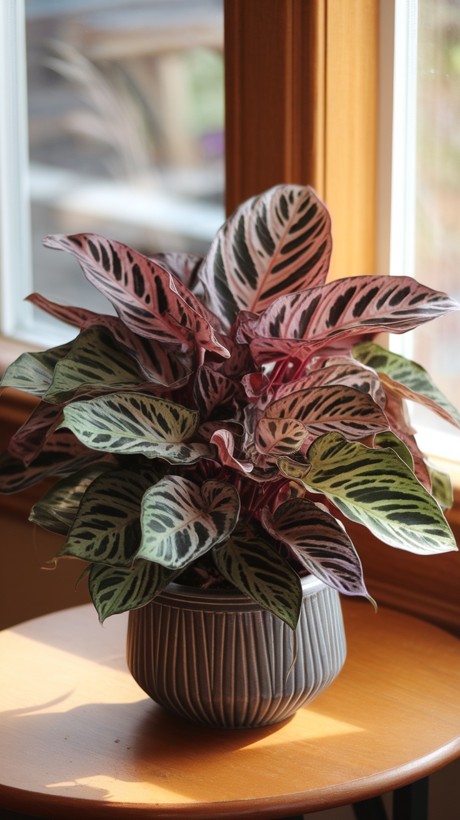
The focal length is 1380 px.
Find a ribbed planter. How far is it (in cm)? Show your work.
Position in the image: (234, 654)
Endpoints: (127, 654), (345, 653)
Size in the image = √((345 − 127)² + (654 − 653)²) = 218 px
Physical size ≈ 18.1 cm
Distance = focal length × physical size / size in the image = 1380 × 18.1 / 218 = 114.6 cm
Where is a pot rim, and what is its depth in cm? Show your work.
Position in the image: (223, 596)
Endpoints: (151, 601), (330, 588)
Size in the image = √((330 − 151)² + (601 − 588)²) = 179 px
Physical size ≈ 14.8 cm
Distance = focal length × physical size / size in the image = 1380 × 14.8 / 179 = 114.1 cm
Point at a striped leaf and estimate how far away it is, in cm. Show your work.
Position in the image: (340, 314)
Endpoints: (237, 337), (445, 294)
Size in the image = √((445 − 237)² + (337 − 294)²) = 212 px
Physical size ≈ 17.6 cm
Distance = focal length × physical size / size in the image = 1380 × 17.6 / 212 = 114.6 cm
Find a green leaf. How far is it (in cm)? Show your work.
Position in the image: (376, 494)
Endpoints: (309, 448), (455, 548)
Size in the image = √((455 − 309)² + (548 − 448)²) = 177 px
Physical size ≈ 13.8 cm
Distance = focal length × physical size / size in the image = 1380 × 13.8 / 177 = 107.6 cm
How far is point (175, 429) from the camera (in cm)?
111.2
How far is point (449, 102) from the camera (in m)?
1.44
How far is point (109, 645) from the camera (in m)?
1.39
